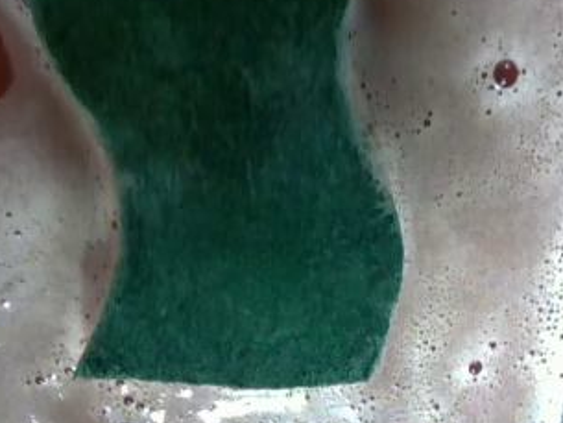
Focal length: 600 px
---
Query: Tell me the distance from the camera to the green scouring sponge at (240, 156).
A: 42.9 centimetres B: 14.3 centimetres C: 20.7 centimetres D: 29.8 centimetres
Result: B
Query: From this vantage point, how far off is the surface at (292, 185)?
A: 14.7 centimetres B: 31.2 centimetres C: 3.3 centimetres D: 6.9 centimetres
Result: A
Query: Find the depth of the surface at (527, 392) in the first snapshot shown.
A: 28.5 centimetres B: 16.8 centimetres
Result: B
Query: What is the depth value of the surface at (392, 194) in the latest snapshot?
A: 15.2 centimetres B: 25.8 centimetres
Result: A
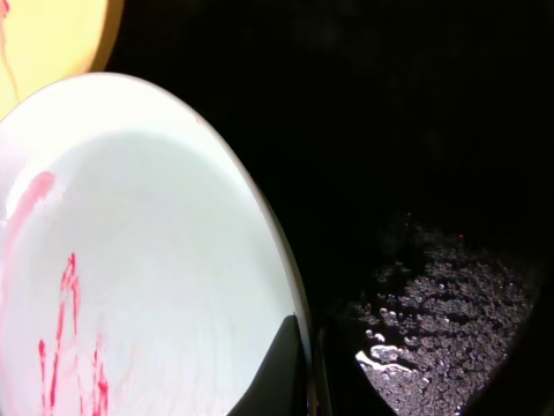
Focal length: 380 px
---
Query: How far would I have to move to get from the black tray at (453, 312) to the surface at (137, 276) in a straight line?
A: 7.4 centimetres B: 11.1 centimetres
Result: B
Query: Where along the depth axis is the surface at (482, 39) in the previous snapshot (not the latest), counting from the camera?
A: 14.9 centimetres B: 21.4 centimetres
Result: A
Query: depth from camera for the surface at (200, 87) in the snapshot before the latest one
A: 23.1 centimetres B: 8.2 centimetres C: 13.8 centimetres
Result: C
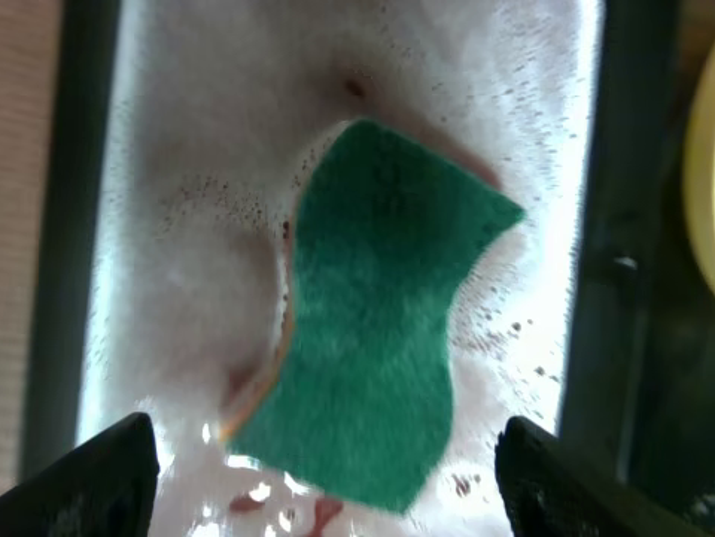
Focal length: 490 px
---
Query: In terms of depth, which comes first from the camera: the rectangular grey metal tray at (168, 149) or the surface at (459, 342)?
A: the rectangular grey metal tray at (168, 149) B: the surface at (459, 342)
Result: A
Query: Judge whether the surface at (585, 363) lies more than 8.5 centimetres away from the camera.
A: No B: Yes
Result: B
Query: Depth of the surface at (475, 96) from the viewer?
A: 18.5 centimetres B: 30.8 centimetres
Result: A
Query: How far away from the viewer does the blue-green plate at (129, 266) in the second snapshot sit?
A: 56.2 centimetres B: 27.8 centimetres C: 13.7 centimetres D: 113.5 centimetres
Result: C
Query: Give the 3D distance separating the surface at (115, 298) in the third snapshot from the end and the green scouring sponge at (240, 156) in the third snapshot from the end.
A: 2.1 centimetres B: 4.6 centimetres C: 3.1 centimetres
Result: B
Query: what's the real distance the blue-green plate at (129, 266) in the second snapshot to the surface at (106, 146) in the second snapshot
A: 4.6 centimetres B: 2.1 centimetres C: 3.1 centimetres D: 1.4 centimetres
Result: A
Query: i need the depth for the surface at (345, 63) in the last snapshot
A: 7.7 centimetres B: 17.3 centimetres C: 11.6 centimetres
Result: B
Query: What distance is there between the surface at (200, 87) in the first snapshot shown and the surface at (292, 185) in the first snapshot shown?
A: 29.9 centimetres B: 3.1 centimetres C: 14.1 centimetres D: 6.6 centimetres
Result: B
